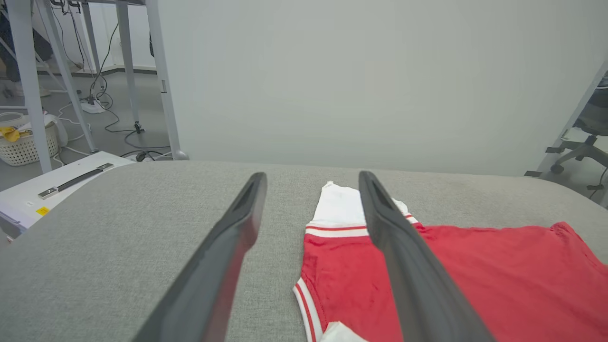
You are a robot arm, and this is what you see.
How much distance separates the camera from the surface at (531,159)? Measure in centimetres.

The depth is 68.5 cm.

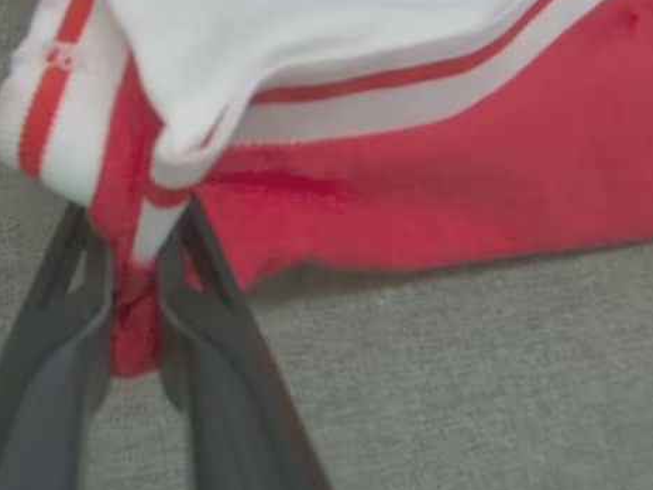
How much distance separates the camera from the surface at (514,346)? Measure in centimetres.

The depth is 18.1 cm.

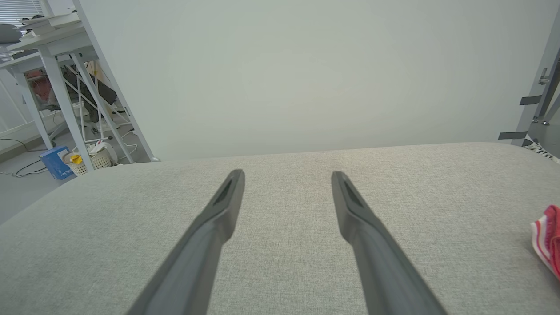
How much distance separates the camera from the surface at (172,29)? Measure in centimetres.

The depth is 51.3 cm.

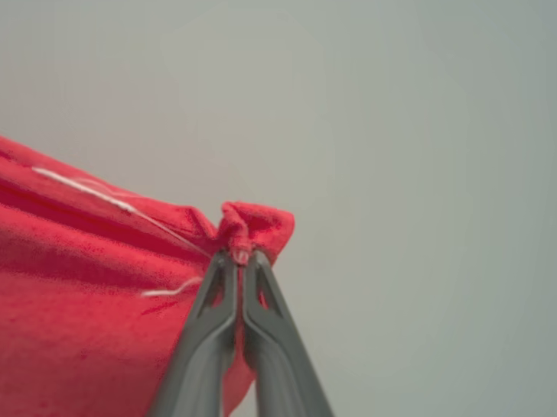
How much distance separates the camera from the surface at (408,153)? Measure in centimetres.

The depth is 38.1 cm.

